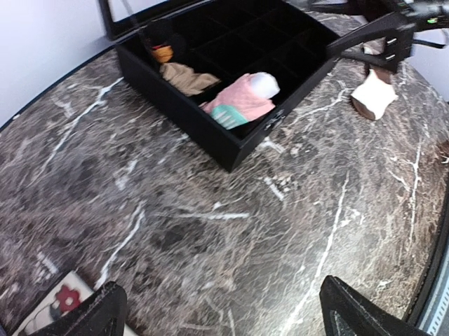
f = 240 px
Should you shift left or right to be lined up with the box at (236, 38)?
right

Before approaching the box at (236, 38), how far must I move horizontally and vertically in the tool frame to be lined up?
right 24 mm and up 140 mm

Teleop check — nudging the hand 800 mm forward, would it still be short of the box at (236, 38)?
no

